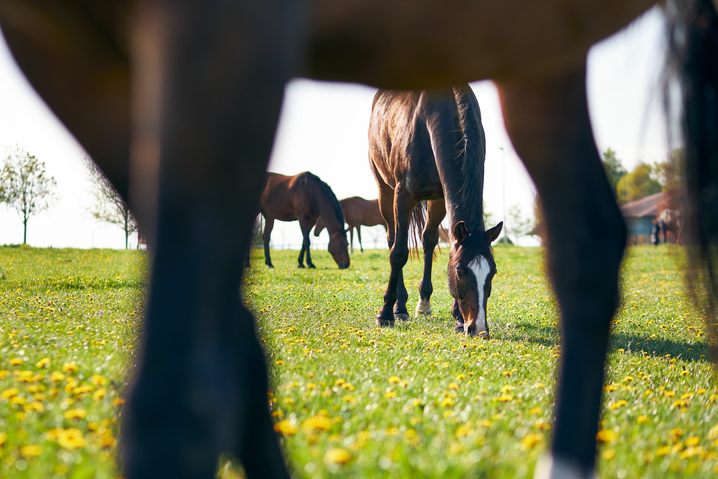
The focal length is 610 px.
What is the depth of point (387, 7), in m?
1.442
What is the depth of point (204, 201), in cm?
130.7
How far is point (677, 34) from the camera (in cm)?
167.7
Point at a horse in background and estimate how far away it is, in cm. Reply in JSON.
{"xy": [444, 188], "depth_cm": 355.4}
